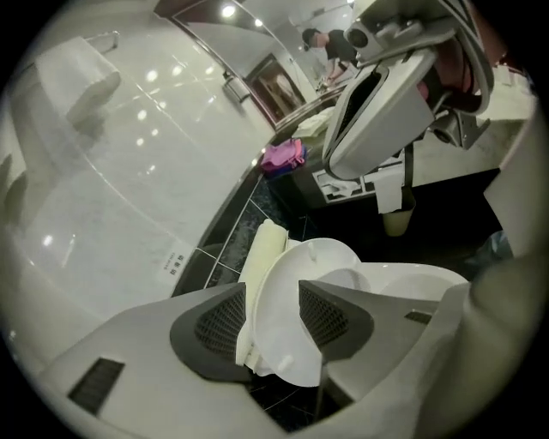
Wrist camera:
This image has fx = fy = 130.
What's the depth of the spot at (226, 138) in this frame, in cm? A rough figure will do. 39 centimetres or so.
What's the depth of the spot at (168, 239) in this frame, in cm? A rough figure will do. 23 centimetres or so.
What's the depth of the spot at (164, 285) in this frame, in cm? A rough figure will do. 20 centimetres or so.
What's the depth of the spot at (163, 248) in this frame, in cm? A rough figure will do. 22 centimetres or so.
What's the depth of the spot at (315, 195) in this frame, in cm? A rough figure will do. 51 centimetres or so.
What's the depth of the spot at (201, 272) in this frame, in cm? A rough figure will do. 27 centimetres or so.
